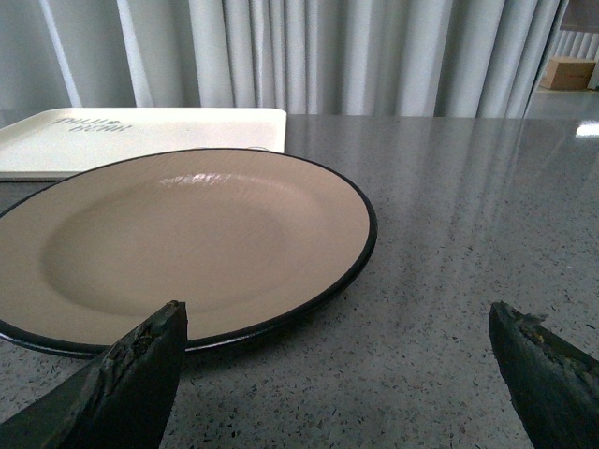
Taking 100 mm as the threshold, is the plate at [188, 243] beyond it from the camera? Reply YES or NO. YES
Need the farther of point [492, 302] and point [298, 399] from the camera. Point [492, 302]
From this vantage point, how far off is point [255, 67]? About 606 mm
what depth is point [25, 401] at About 172 mm
distance camera point [22, 221] About 221 mm
From this vantage point, how far off is point [383, 310]? About 223 mm
What's the camera's distance to point [472, 106]? About 643 mm
